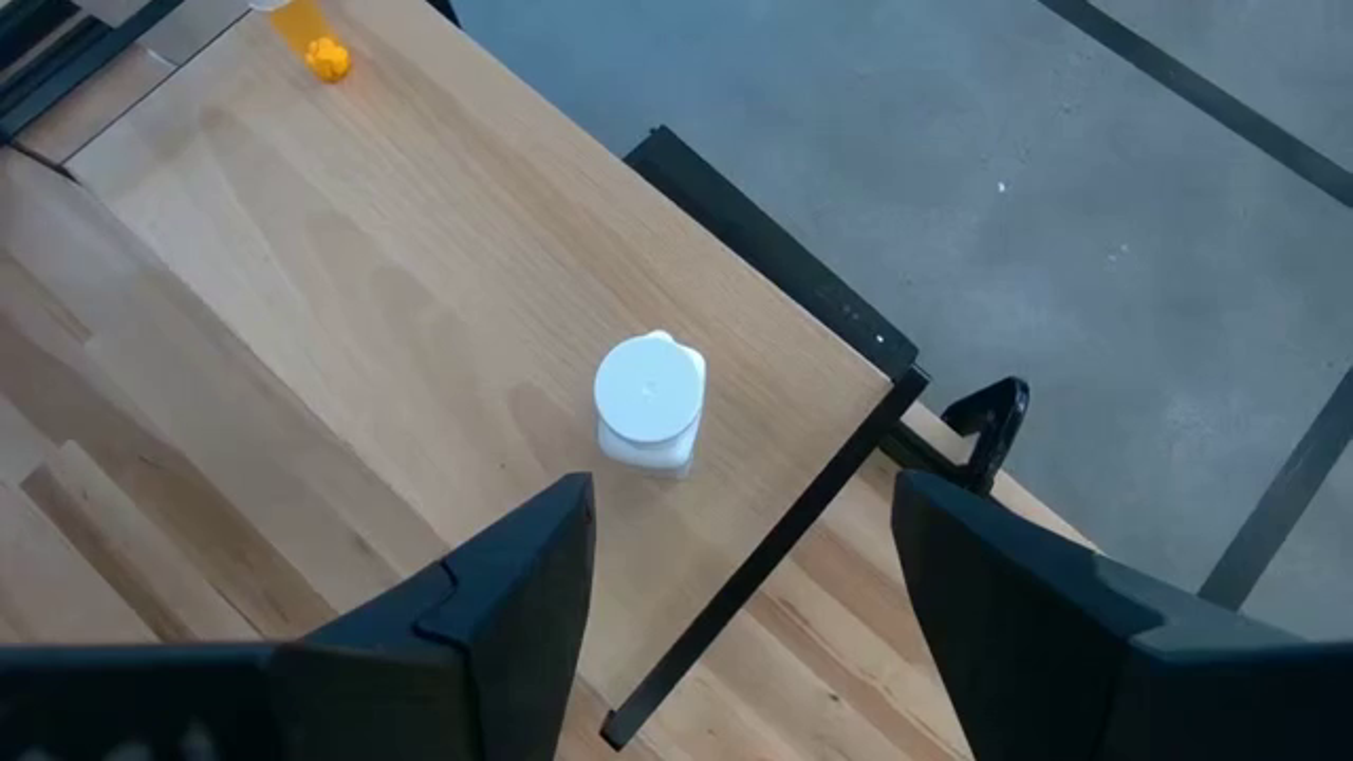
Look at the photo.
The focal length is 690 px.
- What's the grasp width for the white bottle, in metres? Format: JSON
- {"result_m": 0.039}
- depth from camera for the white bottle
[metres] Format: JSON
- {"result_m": 0.242}
